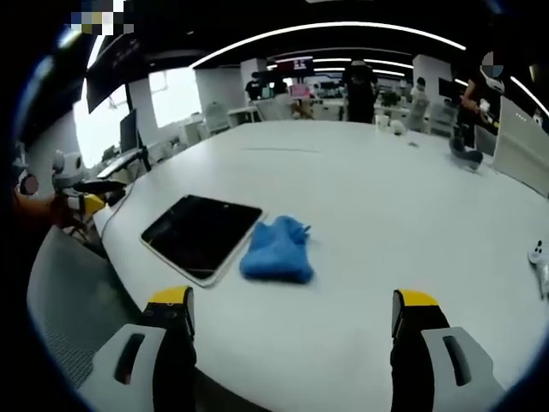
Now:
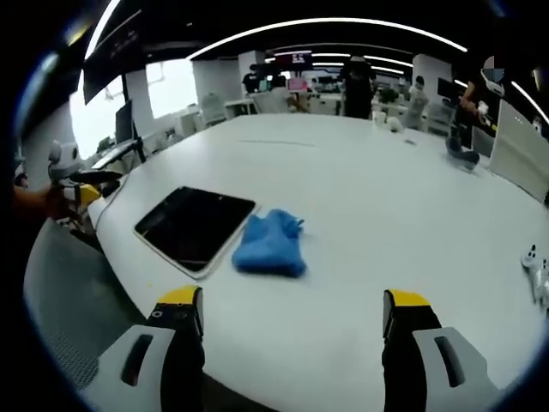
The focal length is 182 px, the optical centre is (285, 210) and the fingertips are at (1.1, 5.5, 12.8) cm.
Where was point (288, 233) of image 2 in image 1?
[295, 239]
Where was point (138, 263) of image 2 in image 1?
[145, 271]
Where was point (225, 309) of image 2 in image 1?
[231, 316]
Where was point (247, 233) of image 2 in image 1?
[254, 241]
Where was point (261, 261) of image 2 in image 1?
[268, 268]
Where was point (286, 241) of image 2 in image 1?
[293, 247]
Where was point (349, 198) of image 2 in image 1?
[354, 203]
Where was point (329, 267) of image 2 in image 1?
[336, 272]
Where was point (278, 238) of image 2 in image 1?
[285, 245]
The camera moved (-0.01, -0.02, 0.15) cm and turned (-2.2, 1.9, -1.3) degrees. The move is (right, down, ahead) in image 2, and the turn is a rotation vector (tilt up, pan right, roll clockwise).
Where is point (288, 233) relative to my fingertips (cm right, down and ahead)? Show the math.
In image 1: (295, 239)
Lens distortion: small
Corrected for the turn = (295, 239) rotated by (2.2, -1.9, 1.3) degrees = (288, 232)
Parallax in y = 232 - 233 = -1 px, too small to triangulate
Depth by eye ≈ 23.4 cm
Right of the camera = (x - centre x) * depth / focal length = (288 - 285) * 23.4 / 182 = 0.4 cm
Down from the camera = (y - centre y) * depth / focal length = (233 - 210) * 23.4 / 182 = 3.0 cm
From the fingertips = (right, down, depth) - fingertips = (0.4, 3.0, 23.4) - (1.1, 5.5, 12.8) = (-0.7, -2.5, 10.6) cm
Between the fingers? no
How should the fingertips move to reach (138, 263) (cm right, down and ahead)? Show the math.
In image 1: (145, 271)
Lens distortion: too large to triangulate
Depth by eye ≈ 21.2 cm
Right of the camera ≈ -23.7 cm
Down from the camera ≈ 8.5 cm
From the fingertips = (right, down, depth) - fingertips = (-23.7, 8.5, 21.2) - (1.1, 5.5, 12.8) = (-24.8, 3.0, 8.4) cm
Between the fingers? no
